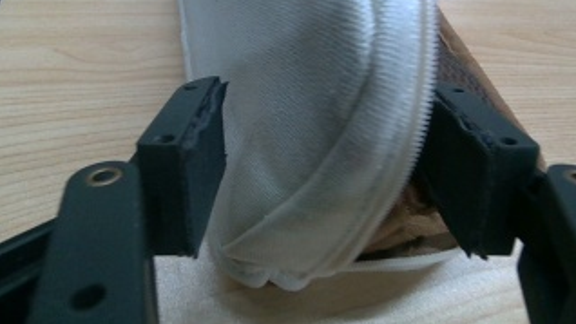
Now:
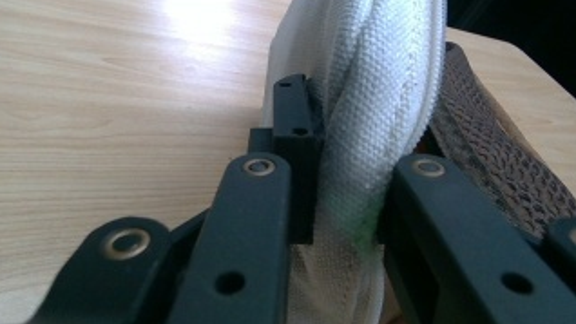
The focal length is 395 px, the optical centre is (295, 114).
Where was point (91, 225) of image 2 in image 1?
hidden
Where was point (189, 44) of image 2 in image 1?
out of view
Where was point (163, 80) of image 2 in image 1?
out of view
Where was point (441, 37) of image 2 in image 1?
moved
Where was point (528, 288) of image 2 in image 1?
on the gripper
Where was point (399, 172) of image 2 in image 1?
on the gripper
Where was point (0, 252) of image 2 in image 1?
hidden
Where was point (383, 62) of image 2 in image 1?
moved
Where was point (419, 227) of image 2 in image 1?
on the gripper
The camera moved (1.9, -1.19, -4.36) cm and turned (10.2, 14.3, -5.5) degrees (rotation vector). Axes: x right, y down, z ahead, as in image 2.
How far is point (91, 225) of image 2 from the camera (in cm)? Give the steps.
Match in image 1: hidden, so can't triangulate
Estimated depth ~ 19.3 cm
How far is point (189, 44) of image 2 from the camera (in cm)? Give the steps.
Match in image 1: out of view, so can't triangulate
Estimated depth ~ 33.4 cm
